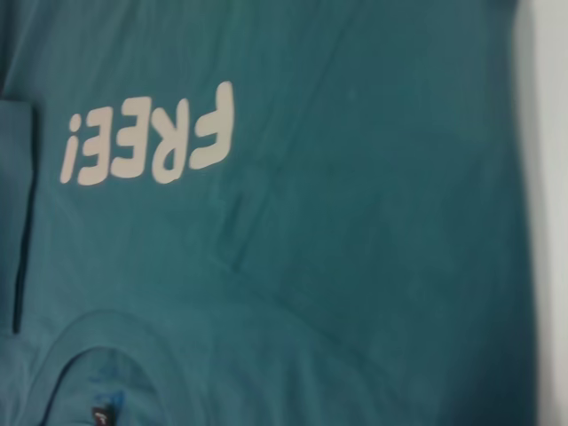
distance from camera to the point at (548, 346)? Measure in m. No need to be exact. Depth: 0.20 metres.
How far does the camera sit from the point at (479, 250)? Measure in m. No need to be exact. It's roughly 0.21 metres from the lens.
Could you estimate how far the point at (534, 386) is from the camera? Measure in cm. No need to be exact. About 20 centimetres.
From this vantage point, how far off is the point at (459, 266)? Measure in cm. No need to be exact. About 22 centimetres from the camera.
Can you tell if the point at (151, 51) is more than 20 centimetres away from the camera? Yes.
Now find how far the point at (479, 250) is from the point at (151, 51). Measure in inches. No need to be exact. Roughly 10 inches.
